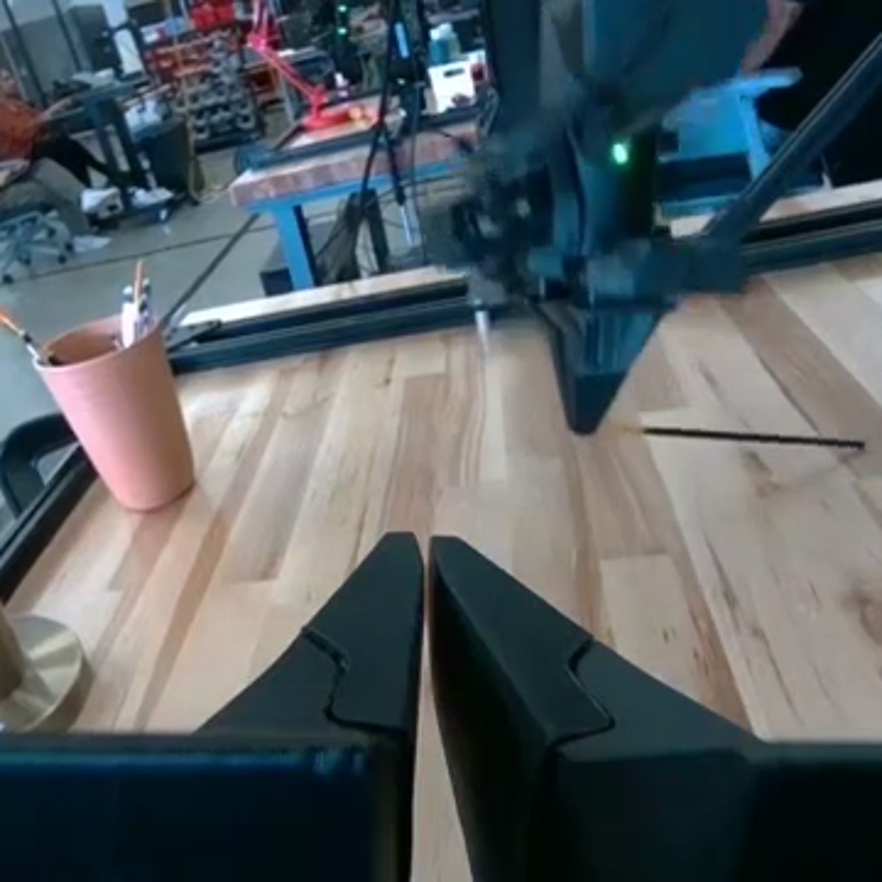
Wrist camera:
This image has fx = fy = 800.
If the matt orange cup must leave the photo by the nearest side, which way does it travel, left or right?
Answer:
Left.
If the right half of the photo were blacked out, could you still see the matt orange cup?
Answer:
Yes.
